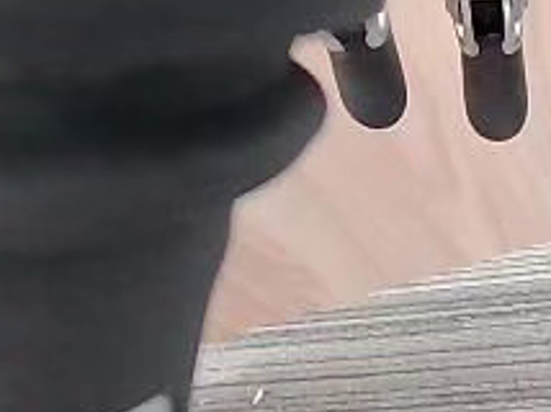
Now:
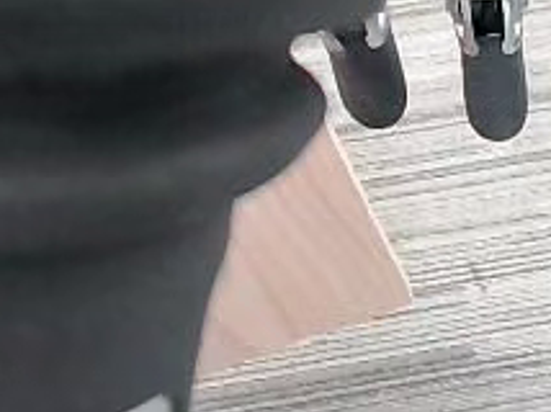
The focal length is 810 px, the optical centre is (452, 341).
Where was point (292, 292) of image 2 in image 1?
[509, 206]
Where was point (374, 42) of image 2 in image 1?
on the gripper
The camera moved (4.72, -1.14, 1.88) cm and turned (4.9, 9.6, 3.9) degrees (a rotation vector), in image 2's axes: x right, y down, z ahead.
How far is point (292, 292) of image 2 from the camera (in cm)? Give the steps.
In image 1: (509, 206)
Lens distortion: small
Corrected for the turn = (509, 206) rotated by (-4.9, -9.6, -3.9) degrees = (366, 277)
Parallax in x = 366 - 292 = 74 px
Pixels from centre = 366 - 452 = -86 px
Depth = (focal length · move right - pixels from centre · move ahead) / parallax = (810 · 4.72 - (-86) · 1.88) / 74 = (3823.2 - (-161.68)) / 74 = 3984.88 / 74 = 53.8 cm
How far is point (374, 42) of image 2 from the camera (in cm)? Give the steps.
In image 1: it moves with the camera, so can't triangulate
Depth ≈ 15.5 cm
